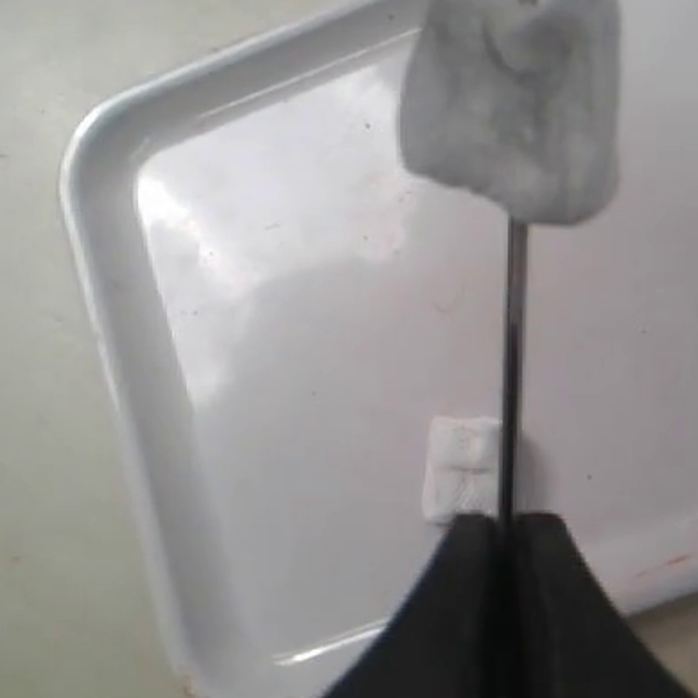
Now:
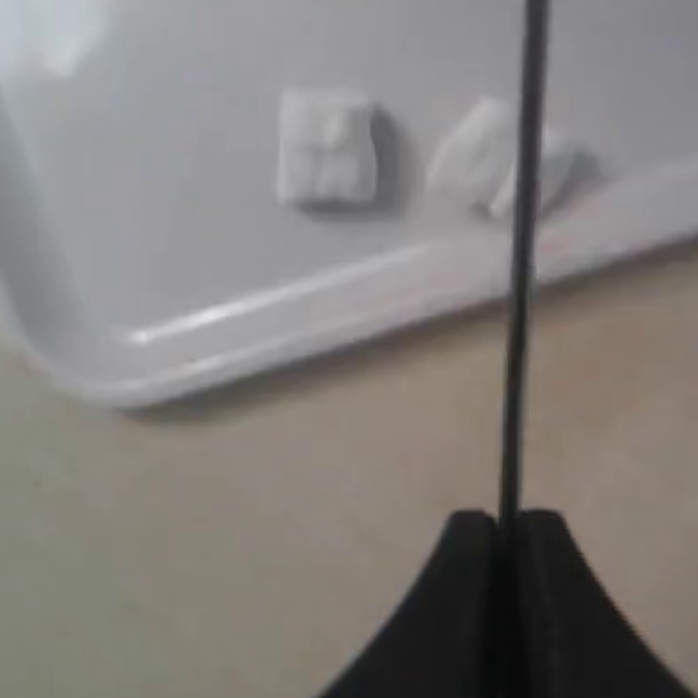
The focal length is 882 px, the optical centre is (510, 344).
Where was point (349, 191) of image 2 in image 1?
[490, 505]
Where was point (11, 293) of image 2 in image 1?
[185, 618]
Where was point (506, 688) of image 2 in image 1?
on the gripper
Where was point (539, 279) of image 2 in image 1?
[667, 592]
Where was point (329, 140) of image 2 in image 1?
[473, 459]
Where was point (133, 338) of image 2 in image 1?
[288, 659]
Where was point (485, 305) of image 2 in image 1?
hidden
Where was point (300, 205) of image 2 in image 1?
[444, 526]
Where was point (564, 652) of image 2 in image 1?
on the gripper
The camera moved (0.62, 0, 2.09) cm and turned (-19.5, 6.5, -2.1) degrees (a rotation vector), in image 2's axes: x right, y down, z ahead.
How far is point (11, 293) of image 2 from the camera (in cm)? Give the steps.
Match in image 1: (185, 618)
Lens distortion: small
With the camera's turn undone = (185, 618) rotated by (19.5, -6.5, 2.1) degrees = (78, 301)
Parallax in x = 78 - 11 = 67 px
Pixels from centre = 78 - 510 = -432 px
Depth = (focal length * move right - pixels from centre * move ahead) / parallax = (882 * 0.62 - (-432) * 2.09) / 67 = (546.84 - (-902.88)) / 67 = 1449.72 / 67 = 21.6 cm
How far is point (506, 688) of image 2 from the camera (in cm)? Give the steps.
Match in image 1: it moves with the camera, so can't triangulate
Depth ~ 11.0 cm
